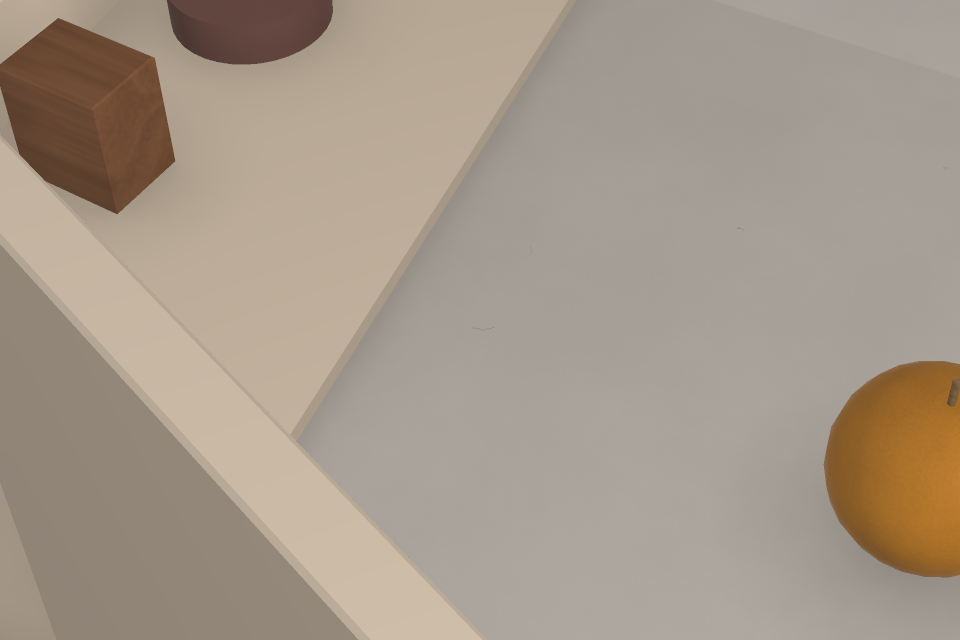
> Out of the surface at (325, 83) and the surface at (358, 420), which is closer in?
the surface at (358, 420)
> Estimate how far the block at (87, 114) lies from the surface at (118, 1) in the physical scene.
approximately 5.4 inches
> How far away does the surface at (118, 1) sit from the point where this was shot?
approximately 29.2 inches
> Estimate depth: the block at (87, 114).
approximately 24.4 inches
